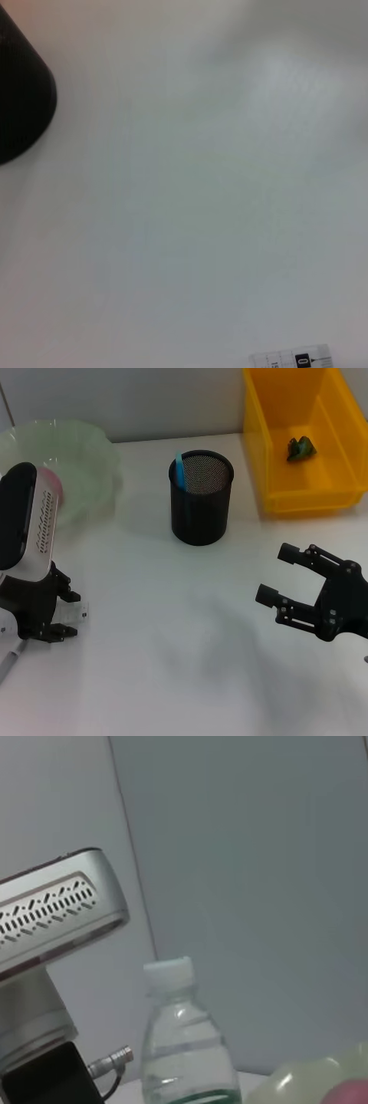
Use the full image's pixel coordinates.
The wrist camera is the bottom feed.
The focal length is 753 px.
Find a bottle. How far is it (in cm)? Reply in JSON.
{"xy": [191, 1079], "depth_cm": 46.2}
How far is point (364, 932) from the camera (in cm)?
69.6
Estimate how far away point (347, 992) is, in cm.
72.6
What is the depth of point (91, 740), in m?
0.976
